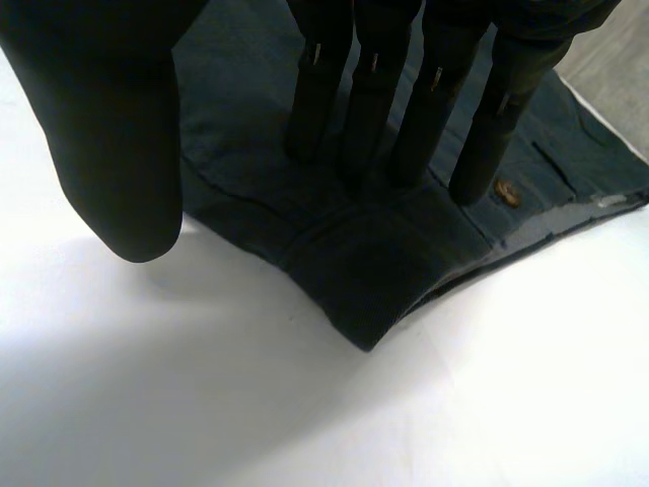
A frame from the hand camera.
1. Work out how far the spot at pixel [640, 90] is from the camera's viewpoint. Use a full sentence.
Relative to the camera, the spot at pixel [640, 90] sits at a depth of 0.529 meters.
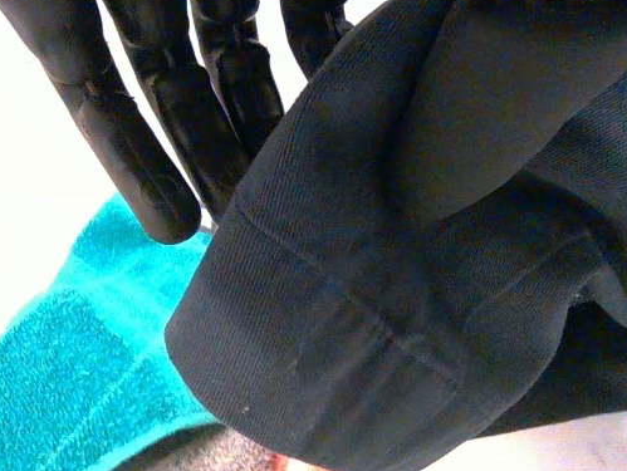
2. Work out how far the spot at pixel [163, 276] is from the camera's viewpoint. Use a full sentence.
Relative to the camera, the spot at pixel [163, 276] sits at a depth of 0.330 meters.
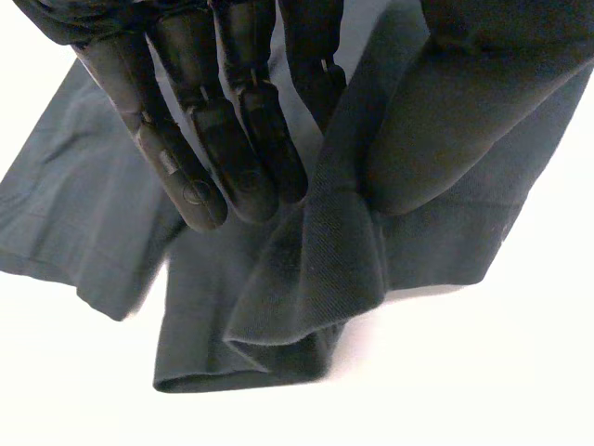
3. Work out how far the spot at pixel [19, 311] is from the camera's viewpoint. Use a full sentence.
Relative to the camera, the spot at pixel [19, 311] sits at a depth of 0.283 meters.
